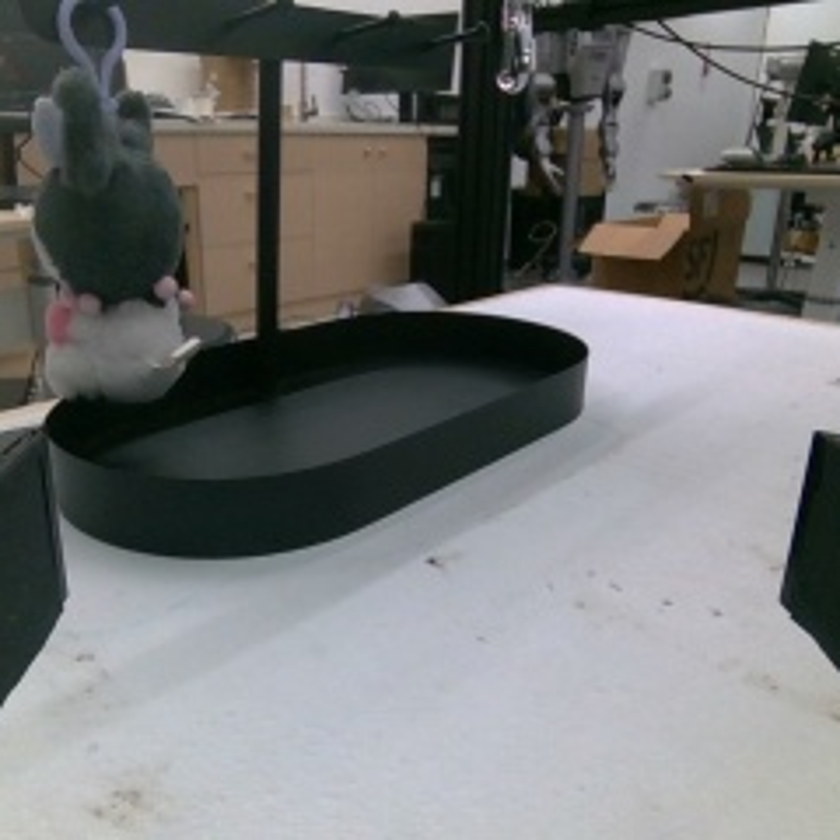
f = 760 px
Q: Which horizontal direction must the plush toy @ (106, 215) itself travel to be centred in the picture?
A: Right
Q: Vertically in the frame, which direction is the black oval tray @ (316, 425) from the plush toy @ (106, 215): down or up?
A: Down
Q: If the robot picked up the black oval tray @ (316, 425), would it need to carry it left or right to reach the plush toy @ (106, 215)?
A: Left
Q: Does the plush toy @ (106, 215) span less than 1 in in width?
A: No
